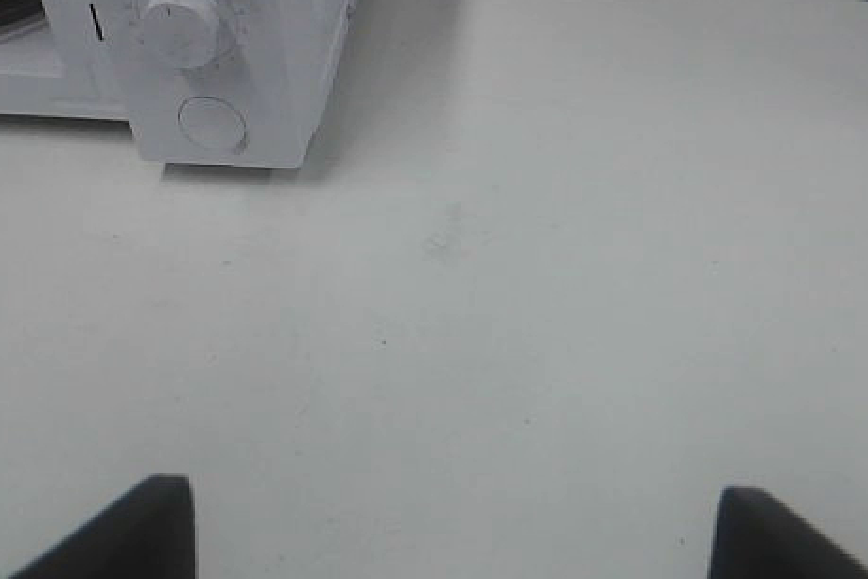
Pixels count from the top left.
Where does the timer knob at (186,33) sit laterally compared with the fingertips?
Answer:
left 123 millimeters
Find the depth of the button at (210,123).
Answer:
approx. 509 millimeters
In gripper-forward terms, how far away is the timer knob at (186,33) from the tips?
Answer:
approx. 368 millimeters
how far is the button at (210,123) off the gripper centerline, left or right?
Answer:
left 126 millimeters
